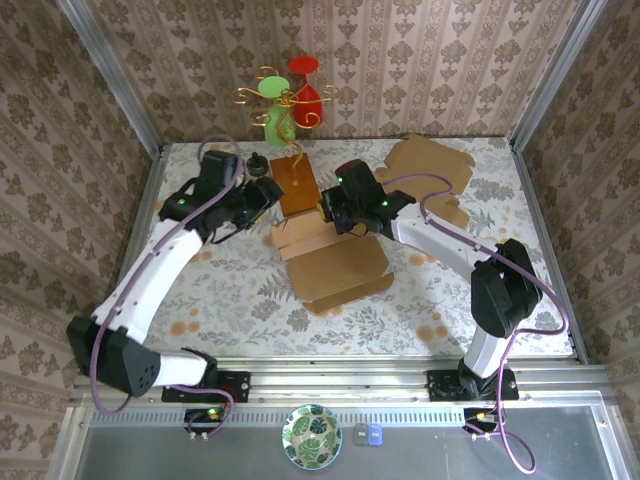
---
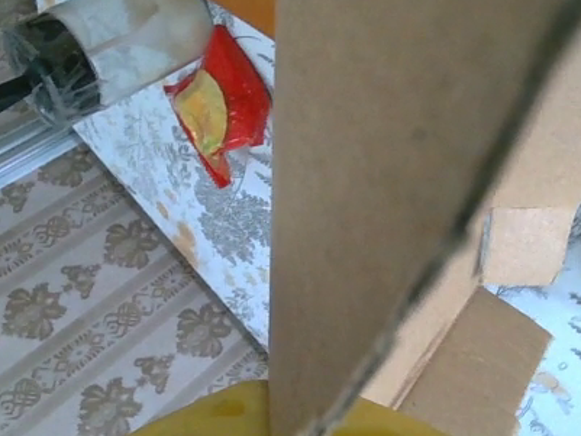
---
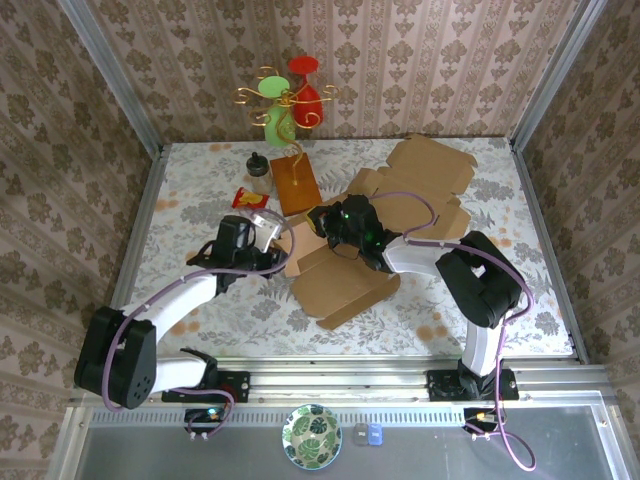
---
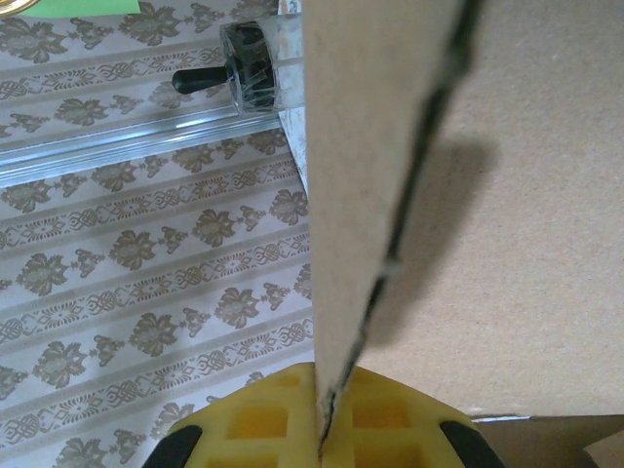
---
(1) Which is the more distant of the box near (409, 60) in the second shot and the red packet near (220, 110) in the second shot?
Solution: the red packet
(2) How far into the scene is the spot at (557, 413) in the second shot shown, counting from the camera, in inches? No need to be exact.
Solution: 13 inches
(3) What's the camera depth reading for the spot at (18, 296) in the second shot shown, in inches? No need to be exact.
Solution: 25 inches
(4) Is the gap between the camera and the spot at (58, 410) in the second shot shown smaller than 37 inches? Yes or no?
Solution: yes
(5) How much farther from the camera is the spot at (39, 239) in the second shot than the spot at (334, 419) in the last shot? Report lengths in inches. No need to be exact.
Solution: 24 inches
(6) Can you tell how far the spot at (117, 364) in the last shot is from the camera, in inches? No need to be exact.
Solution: 23 inches
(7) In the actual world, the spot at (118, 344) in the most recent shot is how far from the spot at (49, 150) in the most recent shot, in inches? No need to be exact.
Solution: 13 inches
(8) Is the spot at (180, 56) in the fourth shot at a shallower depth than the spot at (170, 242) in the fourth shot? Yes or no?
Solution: yes
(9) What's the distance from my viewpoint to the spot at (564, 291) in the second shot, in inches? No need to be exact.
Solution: 11 inches
